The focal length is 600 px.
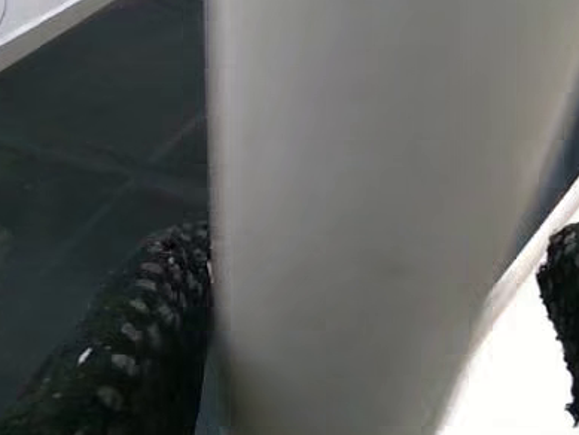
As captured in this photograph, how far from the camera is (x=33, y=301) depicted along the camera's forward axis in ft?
0.863

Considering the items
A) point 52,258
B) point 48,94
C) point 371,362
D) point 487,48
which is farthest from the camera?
point 48,94

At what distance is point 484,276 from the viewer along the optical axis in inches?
2.57

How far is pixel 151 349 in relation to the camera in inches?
2.72

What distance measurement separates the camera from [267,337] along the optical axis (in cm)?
7.4

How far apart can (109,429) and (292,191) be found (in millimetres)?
30

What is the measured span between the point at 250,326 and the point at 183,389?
1.1 cm

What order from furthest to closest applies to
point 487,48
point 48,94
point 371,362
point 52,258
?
1. point 48,94
2. point 52,258
3. point 371,362
4. point 487,48

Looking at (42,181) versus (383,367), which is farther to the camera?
(42,181)

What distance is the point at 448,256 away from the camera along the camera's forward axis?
6.1 centimetres

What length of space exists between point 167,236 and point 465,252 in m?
0.045

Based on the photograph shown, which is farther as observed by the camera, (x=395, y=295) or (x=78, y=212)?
(x=78, y=212)

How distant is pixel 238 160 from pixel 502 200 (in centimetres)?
2.8

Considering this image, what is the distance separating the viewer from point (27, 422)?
6.0 cm

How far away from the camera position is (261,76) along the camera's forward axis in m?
0.060

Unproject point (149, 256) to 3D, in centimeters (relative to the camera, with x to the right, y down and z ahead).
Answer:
(-1.9, 0.5, 8.3)

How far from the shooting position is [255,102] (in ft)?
0.203

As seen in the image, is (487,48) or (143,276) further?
(143,276)

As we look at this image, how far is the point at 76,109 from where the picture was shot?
377 mm

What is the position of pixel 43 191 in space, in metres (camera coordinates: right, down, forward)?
(-0.127, -0.014, 0.318)

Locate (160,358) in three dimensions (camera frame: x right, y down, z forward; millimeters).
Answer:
(-15, 16, 70)
